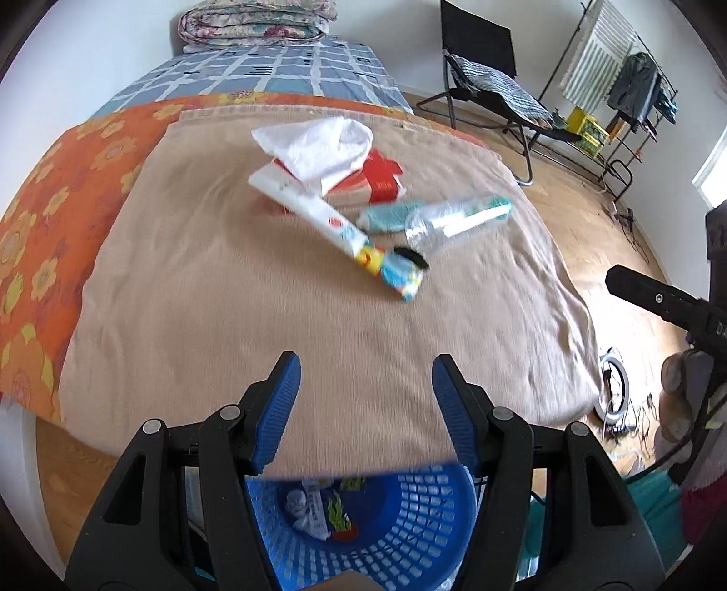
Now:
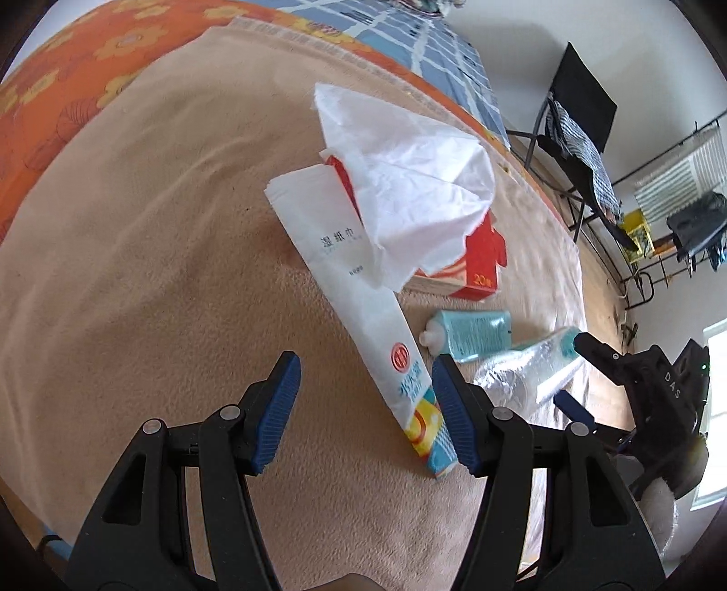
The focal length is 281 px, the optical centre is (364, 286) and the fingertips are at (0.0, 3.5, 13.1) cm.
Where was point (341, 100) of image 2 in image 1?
[266, 133]
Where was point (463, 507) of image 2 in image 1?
[447, 325]
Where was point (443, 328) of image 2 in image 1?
[367, 215]
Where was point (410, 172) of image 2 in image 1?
[308, 147]
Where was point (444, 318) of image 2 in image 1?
[366, 211]
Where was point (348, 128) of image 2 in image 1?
[273, 143]
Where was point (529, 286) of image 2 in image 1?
[442, 185]
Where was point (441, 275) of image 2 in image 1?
[344, 185]
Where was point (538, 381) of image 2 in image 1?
[445, 222]
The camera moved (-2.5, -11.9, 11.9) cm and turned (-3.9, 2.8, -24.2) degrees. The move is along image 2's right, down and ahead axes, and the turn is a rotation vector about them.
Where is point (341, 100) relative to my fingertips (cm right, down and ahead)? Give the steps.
Same point in image 1: (266, 133)
Lens distortion: too large to triangulate
Depth by eye ≈ 12.7 cm
Right of the camera ≈ -1.2 cm
Down from the camera ≈ -10.0 cm
Offset = (right, down, depth) − fingertips = (-1.2, -10.0, 12.7) − (0.0, 3.5, 13.1) = (-1.2, -13.5, -0.4) cm
Would closing now pinch that exact spot? no
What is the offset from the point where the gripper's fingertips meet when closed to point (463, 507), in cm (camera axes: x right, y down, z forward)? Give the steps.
Same point in image 1: (447, 325)
Lens distortion: too large to triangulate
Depth by eye ≈ 15.3 cm
Right of the camera ≈ 7.5 cm
Down from the camera ≈ 16.7 cm
Offset = (right, down, depth) − fingertips = (7.5, 16.7, 15.3) − (0.0, 3.5, 13.1) = (7.5, 13.2, 2.2) cm
Would closing now pinch that exact spot? no
